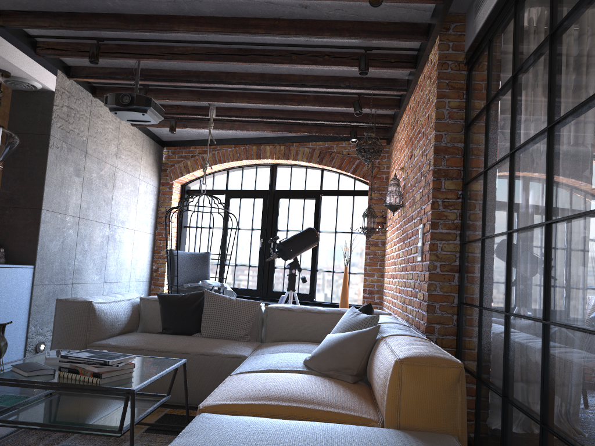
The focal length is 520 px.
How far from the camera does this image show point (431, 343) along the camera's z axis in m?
2.57

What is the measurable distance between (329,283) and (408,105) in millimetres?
40333

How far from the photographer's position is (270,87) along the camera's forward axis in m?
4.72

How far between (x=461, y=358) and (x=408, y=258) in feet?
4.00

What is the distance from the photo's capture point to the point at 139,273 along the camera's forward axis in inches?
273

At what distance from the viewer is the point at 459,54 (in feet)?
11.2

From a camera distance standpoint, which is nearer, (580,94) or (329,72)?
(580,94)

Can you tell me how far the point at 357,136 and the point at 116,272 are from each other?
10.9 ft

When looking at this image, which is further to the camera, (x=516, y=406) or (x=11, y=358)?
(x=11, y=358)

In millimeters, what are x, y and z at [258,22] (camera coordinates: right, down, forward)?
(-275, -1455, 3674)

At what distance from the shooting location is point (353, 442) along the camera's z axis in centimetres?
166

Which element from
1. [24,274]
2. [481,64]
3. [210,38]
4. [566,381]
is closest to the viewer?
[566,381]

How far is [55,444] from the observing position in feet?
8.37

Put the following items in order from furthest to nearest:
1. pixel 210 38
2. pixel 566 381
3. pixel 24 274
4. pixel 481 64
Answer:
pixel 24 274 → pixel 210 38 → pixel 481 64 → pixel 566 381

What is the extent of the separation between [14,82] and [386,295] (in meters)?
4.17

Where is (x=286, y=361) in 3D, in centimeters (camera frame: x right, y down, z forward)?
(-7, 78, 298)

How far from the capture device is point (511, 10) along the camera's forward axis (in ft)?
8.43

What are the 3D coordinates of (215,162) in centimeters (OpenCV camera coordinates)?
(-115, -90, 720)

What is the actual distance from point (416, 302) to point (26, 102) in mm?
3819

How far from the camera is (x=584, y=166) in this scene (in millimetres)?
1714

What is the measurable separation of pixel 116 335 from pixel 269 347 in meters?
1.16

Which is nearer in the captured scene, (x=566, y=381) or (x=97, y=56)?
(x=566, y=381)

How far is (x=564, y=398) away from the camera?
5.76ft
